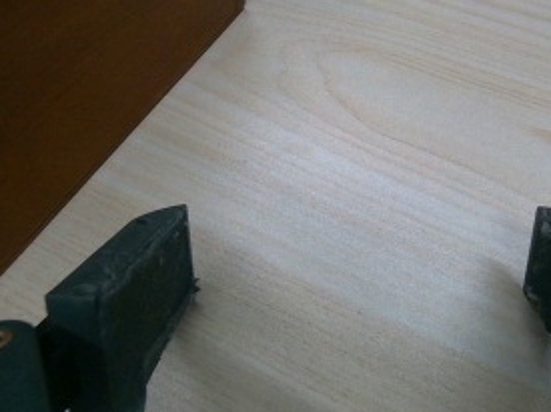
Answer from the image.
As seen in the photo, which lies farther from the camera: the box at column 29, row 103 or the spot at pixel column 353, row 53? Answer: spot at pixel column 353, row 53
Tell me how far into the scene the spot at pixel column 189, row 185 sits, measured from the camera. Answer in cm. Roughly is fine. Digits only. Answer: 12
Find the distance between the spot at pixel column 189, row 185 and the box at column 29, row 103. Answer in cm. Roughly is fine. Digits only. Answer: 4
Would you say the spot at pixel column 1, row 161 or the spot at pixel column 113, row 285 is farther from the camera? Answer: spot at pixel column 1, row 161
please estimate depth for the spot at pixel column 535, row 115
Answer in cm. Roughly is fine. Digits only. Answer: 12
So which is further, the spot at pixel column 177, row 259 or the spot at pixel column 251, row 267? Answer: spot at pixel column 251, row 267
